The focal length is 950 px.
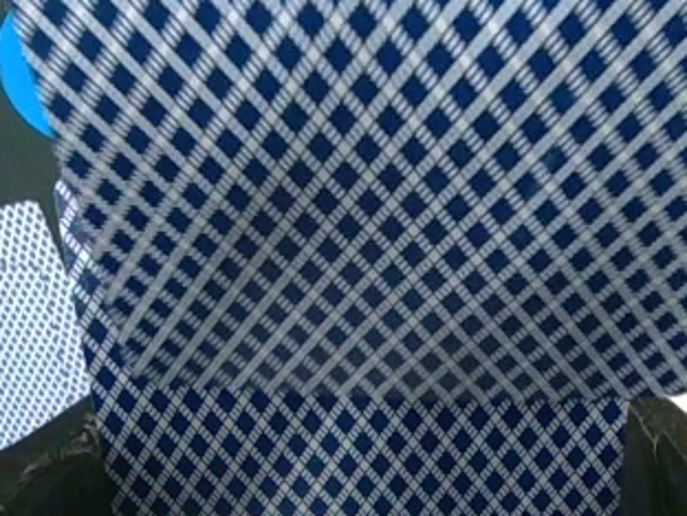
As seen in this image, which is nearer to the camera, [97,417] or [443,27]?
[443,27]

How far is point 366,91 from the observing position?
0.08m

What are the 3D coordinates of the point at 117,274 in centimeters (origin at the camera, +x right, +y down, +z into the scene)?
(-2.3, 0.2, 10.2)

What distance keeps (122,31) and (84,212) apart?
2.2cm

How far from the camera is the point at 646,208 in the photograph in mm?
90

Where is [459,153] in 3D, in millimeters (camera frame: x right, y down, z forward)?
(11, -10, 88)

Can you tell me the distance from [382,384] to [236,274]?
0.02 meters

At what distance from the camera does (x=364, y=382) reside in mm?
106

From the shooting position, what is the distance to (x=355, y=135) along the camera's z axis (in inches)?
3.46

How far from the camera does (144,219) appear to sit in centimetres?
9.7

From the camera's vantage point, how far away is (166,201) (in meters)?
0.10

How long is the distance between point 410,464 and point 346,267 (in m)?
0.03

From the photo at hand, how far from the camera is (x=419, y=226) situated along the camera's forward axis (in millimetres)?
94

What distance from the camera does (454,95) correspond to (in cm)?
8.4

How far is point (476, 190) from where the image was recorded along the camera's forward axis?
9.0cm

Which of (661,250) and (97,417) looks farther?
(97,417)

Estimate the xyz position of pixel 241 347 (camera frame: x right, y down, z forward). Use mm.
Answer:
(-11, 10, 106)

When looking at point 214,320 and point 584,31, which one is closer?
point 584,31

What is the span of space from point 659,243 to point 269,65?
0.137ft

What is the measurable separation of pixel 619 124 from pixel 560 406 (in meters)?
0.04
